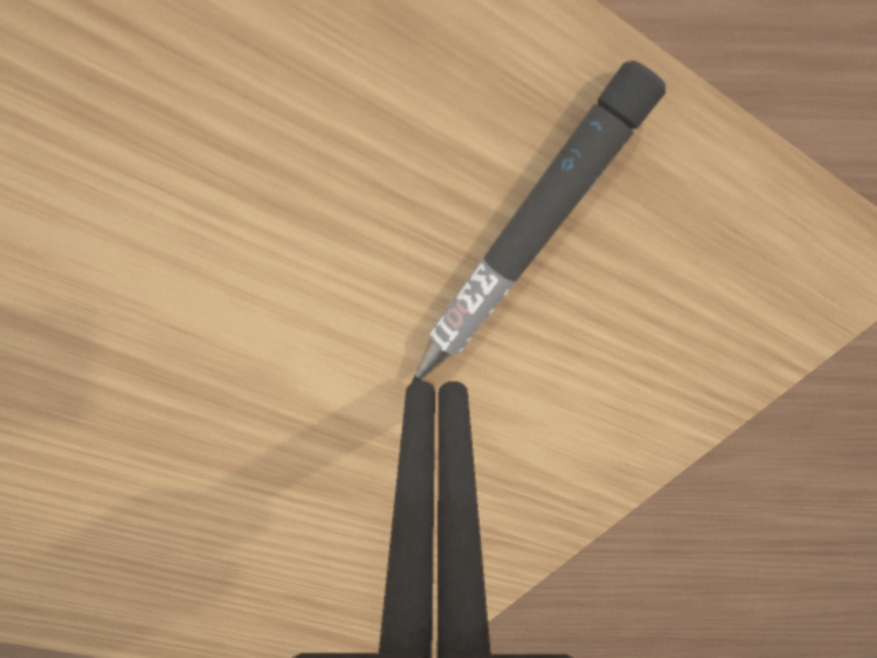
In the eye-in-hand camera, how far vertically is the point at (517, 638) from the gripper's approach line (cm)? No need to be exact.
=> 19 down
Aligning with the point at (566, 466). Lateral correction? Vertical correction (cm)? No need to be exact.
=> 5 to the right / 4 down
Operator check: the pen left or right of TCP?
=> right
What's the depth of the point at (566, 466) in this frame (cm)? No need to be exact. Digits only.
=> 15
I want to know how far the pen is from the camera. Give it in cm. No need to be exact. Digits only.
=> 9
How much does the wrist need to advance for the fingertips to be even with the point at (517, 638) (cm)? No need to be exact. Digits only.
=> 2
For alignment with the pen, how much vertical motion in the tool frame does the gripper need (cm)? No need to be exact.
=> 5 up
